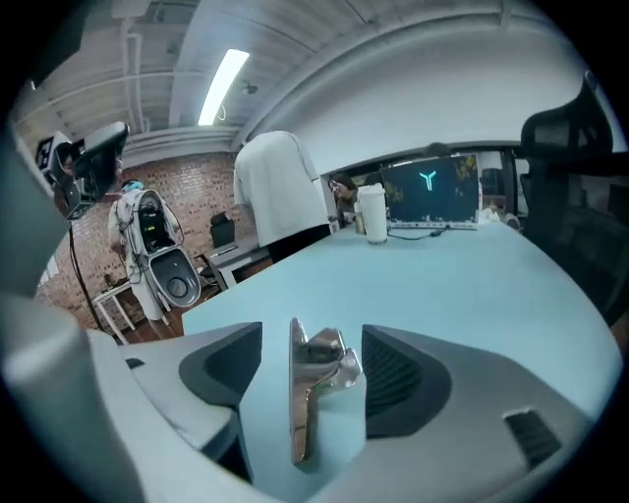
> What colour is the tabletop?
The tabletop is light blue.
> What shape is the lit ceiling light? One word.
Rectangular
> Depth of the surface at [207, 148] from the viewer? Reply in plain English.
Along the camera's viewing axis, the surface at [207, 148] is 11.7ft out.
> Straight-line distance, the surface at [193, 162] to the white cup @ [372, 212]? Reply in plain English.
From the surface at [193, 162] to the white cup @ [372, 212] it is 18.6ft.
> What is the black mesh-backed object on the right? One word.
Chair
> Estimate the camera's range to the surface at [222, 231]. Reply in plain English.
The range from the camera to the surface at [222, 231] is 12.4ft.
> Which sits further from the lens, the white cup @ [372, 212] or the surface at [193, 162]? Reply in plain English.
Between the surface at [193, 162] and the white cup @ [372, 212], the more distant from the lens is the surface at [193, 162].
